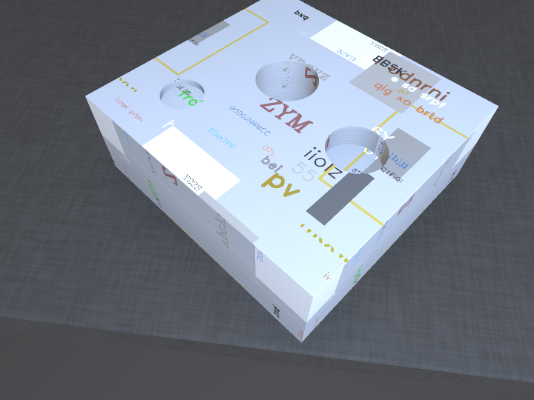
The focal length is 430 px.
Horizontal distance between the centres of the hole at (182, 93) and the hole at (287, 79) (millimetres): 68
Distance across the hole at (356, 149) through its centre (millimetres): 36
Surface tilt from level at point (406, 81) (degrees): 0
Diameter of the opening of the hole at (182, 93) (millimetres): 28
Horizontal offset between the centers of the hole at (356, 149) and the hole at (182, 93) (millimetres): 113
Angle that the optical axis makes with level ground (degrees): 55
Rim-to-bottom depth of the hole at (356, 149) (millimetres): 15
